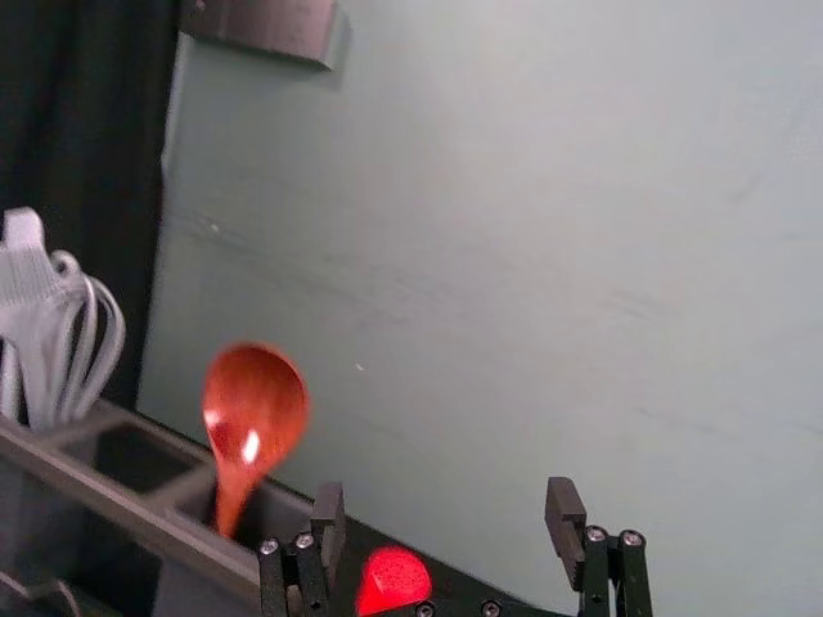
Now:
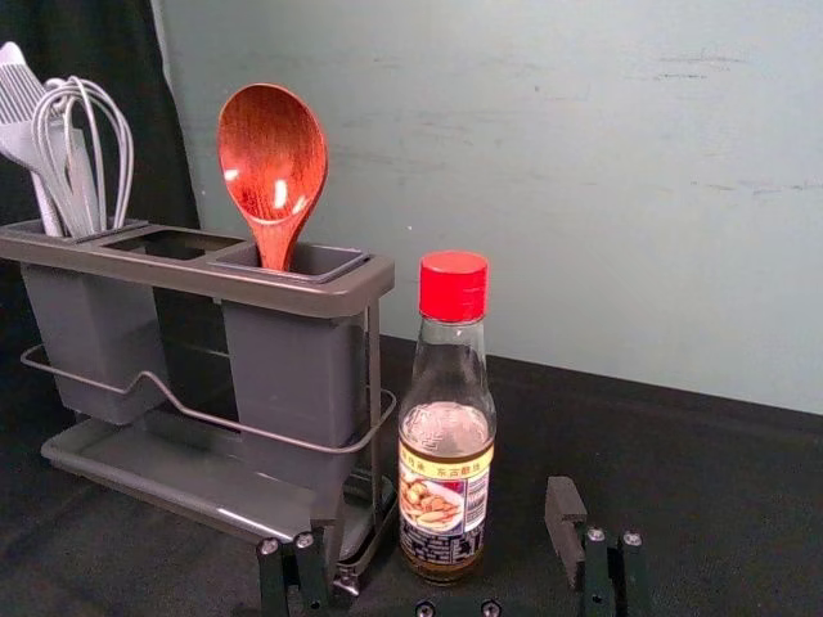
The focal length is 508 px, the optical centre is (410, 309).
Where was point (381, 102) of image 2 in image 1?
[362, 249]
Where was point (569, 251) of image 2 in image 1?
[502, 430]
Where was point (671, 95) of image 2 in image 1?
[616, 322]
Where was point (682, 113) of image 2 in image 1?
[622, 339]
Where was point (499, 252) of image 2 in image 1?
[438, 413]
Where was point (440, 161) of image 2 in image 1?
[403, 316]
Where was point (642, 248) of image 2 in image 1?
[568, 445]
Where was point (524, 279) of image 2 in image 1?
[455, 444]
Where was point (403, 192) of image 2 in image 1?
[361, 333]
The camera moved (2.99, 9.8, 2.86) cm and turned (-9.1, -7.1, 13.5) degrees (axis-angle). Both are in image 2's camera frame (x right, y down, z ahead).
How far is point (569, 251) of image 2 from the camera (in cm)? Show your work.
Match in image 1: (502, 430)
Lens distortion: small
Without the rotation = (502, 430) rotated by (9.1, 7.1, -13.5) degrees = (583, 318)
Parallax in y = 318 − 251 = 67 px
Pixels from centre = 318 − 309 = 9 px
Depth = (focal length × move down − pixels from centre × move ahead) ÷ parallax = (508 × 9.8 − 9 × 2.86) ÷ 67 = (4978.4 − 25.74) ÷ 67 = 4952.66 ÷ 67 = 73.9 cm
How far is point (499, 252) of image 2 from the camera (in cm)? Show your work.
Match in image 1: (438, 413)
Lens distortion: small
Without the rotation = (438, 413) rotated by (9.1, 7.1, -13.5) degrees = (515, 316)
Parallax in y = 316 − 252 = 64 px
Pixels from centre = 316 − 309 = 7 px
Depth = (focal length × move down − pixels from centre × move ahead) ÷ parallax = (508 × 9.8 − 7 × 2.86) ÷ 64 = (4978.4 − 20.02) ÷ 64 = 4958.38 ÷ 64 = 77.5 cm
